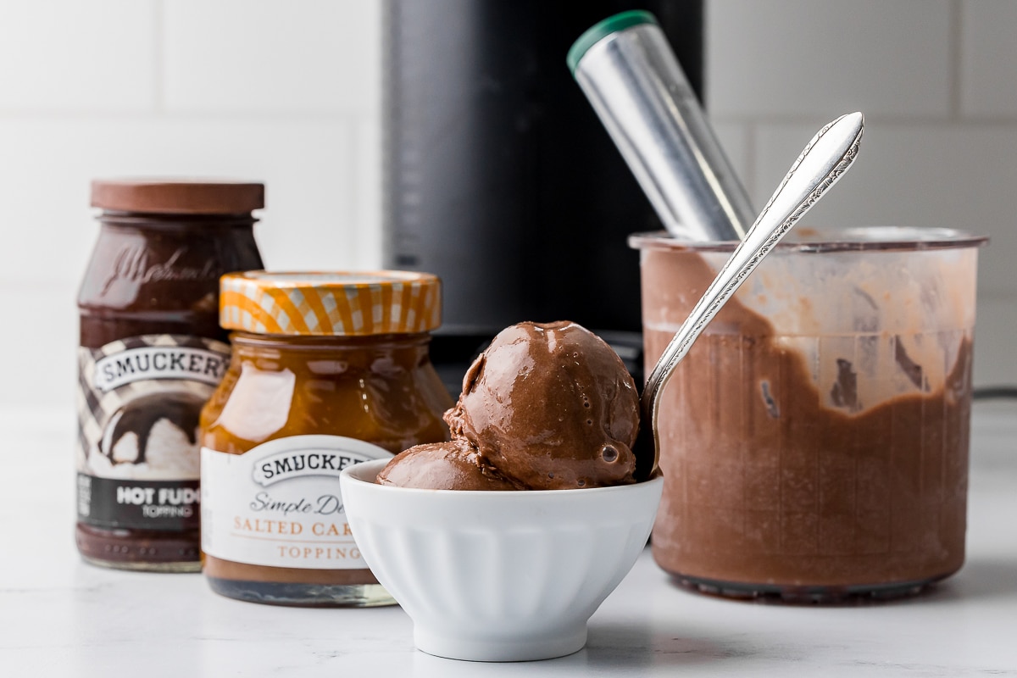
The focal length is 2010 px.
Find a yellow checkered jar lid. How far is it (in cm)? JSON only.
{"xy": [330, 303], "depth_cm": 61.5}
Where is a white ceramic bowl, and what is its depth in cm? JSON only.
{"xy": [498, 560], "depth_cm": 55.1}
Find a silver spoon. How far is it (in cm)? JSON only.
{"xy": [756, 247], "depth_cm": 57.0}
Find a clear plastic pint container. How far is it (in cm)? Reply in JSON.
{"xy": [815, 413], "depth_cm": 61.3}
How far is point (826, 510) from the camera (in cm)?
61.7
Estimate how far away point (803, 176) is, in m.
0.564
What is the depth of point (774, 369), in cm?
61.4
